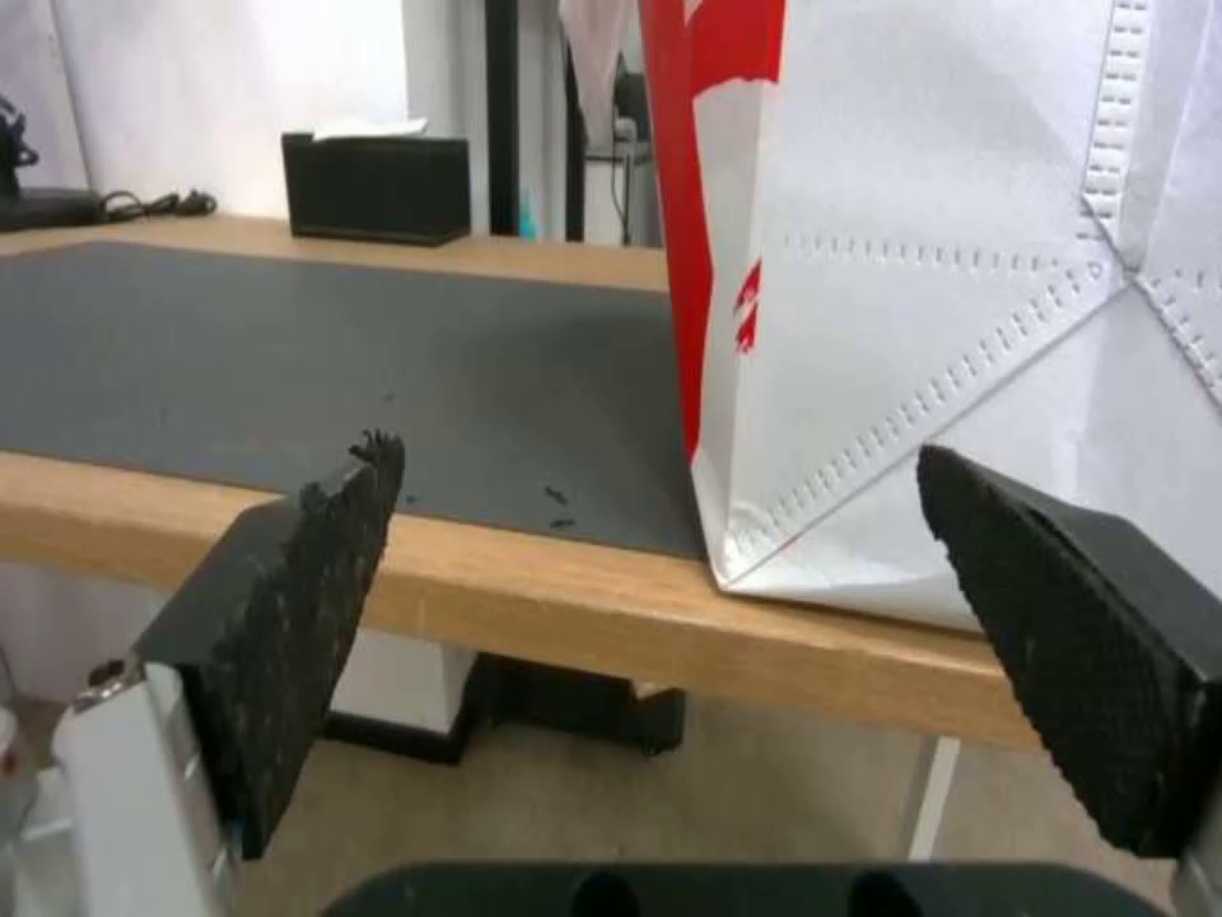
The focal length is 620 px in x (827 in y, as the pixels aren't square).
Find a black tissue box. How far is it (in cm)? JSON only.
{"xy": [392, 189], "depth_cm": 77.0}
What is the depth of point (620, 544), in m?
0.284
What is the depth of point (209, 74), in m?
0.902
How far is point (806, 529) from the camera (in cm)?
23.6
